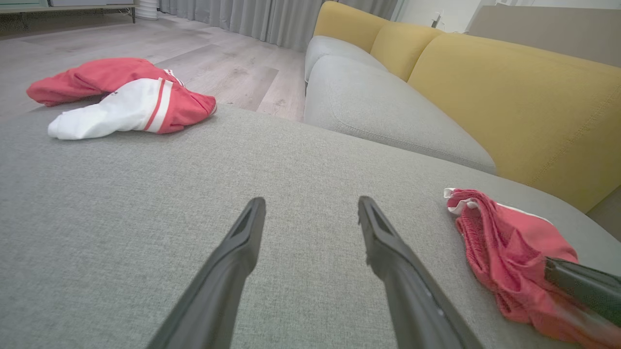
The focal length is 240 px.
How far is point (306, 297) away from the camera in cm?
17.6

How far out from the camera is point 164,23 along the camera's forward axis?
2.526 m

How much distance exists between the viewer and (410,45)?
61.95 inches

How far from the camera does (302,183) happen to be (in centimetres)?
27.1

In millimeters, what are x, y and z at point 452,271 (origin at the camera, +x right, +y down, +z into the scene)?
(139, 84, 229)

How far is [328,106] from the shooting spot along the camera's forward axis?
0.712 metres

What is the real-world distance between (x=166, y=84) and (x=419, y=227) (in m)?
0.360

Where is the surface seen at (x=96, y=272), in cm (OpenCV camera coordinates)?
(-14.3, 5.8, 15.1)

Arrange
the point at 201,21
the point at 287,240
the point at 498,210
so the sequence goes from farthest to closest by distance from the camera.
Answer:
the point at 201,21 → the point at 498,210 → the point at 287,240

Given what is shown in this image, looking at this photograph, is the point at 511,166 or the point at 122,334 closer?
the point at 122,334

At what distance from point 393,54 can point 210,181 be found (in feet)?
6.616

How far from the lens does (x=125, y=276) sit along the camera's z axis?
15.5cm

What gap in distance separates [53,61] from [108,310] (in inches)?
69.16

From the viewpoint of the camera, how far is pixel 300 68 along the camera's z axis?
247.8 cm

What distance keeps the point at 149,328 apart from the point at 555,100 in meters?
0.971

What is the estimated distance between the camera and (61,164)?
0.210m

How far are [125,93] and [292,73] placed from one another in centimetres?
216.8

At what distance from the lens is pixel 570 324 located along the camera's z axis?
0.593ft

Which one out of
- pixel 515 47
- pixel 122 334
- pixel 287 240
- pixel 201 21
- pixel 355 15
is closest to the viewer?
pixel 122 334

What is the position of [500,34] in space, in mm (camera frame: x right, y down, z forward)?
(1041, -828, 1240)

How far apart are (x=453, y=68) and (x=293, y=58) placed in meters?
2.159

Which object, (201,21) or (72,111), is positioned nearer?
(72,111)

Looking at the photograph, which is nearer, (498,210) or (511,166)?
(498,210)
